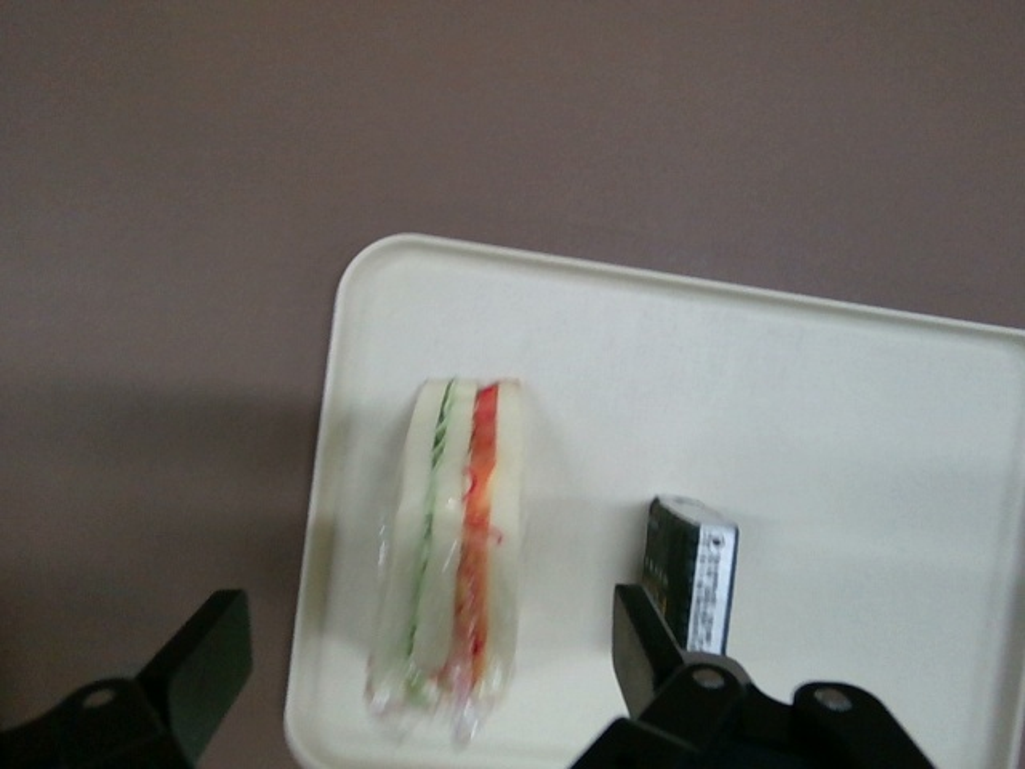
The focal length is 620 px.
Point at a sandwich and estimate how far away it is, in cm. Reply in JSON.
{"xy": [450, 553], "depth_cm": 23.5}
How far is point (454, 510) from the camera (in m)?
0.25
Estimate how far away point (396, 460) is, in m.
0.31
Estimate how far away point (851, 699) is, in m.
0.10
